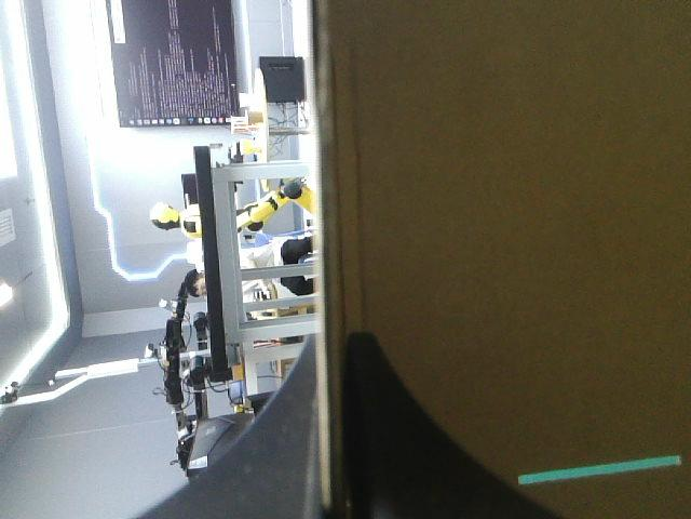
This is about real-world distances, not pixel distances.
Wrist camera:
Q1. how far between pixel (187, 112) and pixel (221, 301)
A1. 3.43 m

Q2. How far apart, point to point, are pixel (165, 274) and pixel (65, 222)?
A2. 0.92 m

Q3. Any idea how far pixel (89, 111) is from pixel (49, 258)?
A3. 1.26 m

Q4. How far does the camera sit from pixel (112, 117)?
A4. 4.54 m

